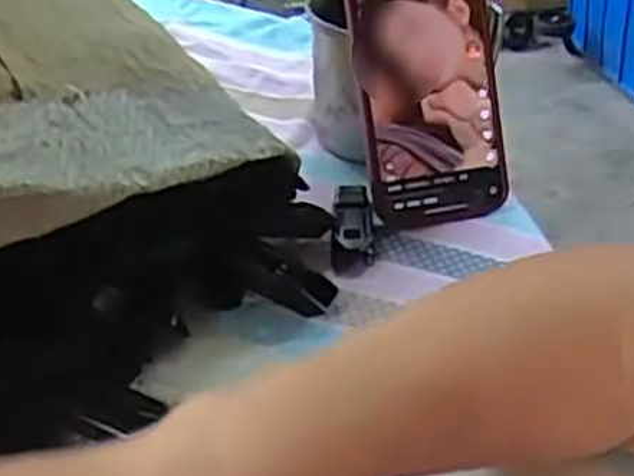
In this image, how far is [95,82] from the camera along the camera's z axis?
41.8cm

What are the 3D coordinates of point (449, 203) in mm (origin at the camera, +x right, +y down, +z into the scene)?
(72, -19, 490)

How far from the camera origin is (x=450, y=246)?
472mm

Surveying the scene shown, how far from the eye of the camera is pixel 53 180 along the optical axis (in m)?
0.358

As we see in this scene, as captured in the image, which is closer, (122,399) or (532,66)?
(122,399)

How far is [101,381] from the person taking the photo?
386 mm

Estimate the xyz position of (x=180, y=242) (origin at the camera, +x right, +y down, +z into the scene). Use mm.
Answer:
(-60, 2, 414)

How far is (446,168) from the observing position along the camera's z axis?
0.487m

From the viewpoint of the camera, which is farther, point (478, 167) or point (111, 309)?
point (478, 167)

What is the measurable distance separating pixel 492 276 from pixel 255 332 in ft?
0.443

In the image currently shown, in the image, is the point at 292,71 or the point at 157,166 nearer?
the point at 157,166

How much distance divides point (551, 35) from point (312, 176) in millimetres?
2395

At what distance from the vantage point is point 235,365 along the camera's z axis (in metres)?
0.412

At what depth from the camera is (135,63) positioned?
44.4 centimetres

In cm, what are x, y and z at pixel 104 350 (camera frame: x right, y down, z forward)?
(-9.0, 4.7, 39.9)

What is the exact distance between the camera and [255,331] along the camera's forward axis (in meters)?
0.427

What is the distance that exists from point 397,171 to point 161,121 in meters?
0.131

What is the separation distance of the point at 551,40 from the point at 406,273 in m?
2.455

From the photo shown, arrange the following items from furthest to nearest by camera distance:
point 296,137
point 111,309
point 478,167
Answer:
point 296,137 > point 478,167 > point 111,309

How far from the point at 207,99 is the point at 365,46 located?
8.9 centimetres

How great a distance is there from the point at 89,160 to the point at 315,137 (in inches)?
8.51

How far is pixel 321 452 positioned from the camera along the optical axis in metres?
0.265

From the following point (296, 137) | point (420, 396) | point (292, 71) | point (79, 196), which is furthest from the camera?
point (292, 71)
